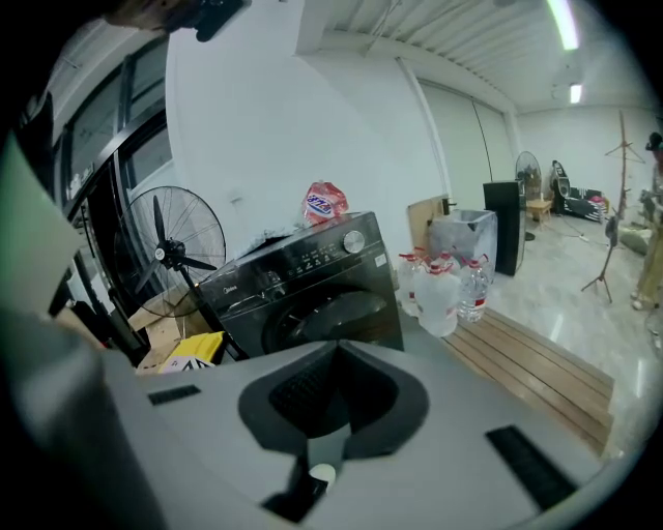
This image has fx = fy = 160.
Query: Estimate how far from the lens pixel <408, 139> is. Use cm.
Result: I'd say 122.0cm.
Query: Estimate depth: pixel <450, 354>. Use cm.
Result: Its depth is about 77.8cm.
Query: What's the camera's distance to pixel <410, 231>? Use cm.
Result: 146.3cm, roughly.
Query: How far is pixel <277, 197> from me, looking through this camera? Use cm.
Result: The camera is 105.6cm from pixel <277, 197>.
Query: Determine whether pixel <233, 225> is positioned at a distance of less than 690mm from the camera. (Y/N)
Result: N.
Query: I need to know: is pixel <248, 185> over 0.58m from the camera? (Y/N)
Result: Y.
